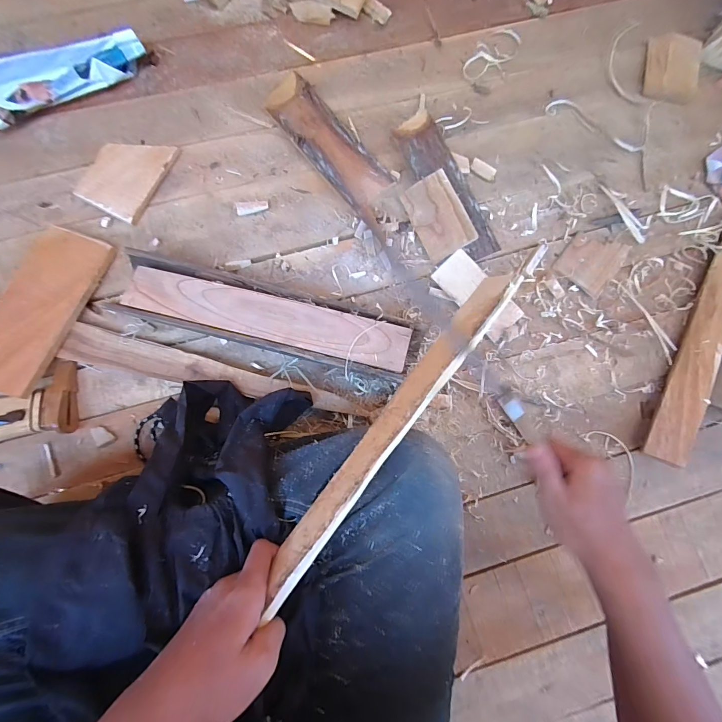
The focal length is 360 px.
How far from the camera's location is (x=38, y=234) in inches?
20.51

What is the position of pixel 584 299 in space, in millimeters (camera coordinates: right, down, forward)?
(347, -96, 574)

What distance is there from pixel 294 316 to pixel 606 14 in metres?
0.784

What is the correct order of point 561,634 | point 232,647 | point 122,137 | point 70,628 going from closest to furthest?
1. point 232,647
2. point 70,628
3. point 561,634
4. point 122,137

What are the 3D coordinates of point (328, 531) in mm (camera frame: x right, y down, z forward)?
(-27, 141, 297)

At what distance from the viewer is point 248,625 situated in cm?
26.1

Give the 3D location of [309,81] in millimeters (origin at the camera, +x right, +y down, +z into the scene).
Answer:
(-86, -464, 604)

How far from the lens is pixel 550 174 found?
60.3 centimetres

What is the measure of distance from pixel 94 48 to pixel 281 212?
382 millimetres

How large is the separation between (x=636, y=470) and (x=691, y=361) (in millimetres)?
178

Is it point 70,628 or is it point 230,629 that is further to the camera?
point 70,628

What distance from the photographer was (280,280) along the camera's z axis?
551 millimetres

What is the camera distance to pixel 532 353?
1.823ft

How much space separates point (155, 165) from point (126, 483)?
46.6cm

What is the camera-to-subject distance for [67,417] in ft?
1.575

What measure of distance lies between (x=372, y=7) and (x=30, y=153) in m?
0.600

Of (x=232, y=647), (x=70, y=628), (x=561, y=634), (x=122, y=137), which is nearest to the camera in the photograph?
(x=232, y=647)

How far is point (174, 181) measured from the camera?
0.559 m

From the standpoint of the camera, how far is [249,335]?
0.477 meters

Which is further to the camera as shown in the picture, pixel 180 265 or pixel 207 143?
pixel 207 143

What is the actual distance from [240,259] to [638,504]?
68.4 cm

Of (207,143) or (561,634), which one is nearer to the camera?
(561,634)

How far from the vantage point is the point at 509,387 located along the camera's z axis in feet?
1.774
